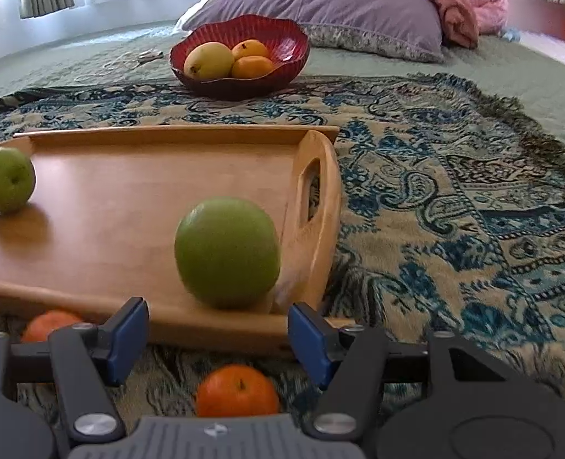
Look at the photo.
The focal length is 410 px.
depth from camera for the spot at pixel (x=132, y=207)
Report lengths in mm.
About 304 millimeters.
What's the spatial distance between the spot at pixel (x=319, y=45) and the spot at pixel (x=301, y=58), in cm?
About 36.8 centimeters.
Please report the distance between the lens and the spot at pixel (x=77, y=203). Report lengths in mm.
About 311 millimeters.
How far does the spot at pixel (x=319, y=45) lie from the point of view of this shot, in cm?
About 86.7 centimeters.
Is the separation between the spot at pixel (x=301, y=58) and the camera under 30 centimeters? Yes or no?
No.
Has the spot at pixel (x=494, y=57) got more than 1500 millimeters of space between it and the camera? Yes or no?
No.
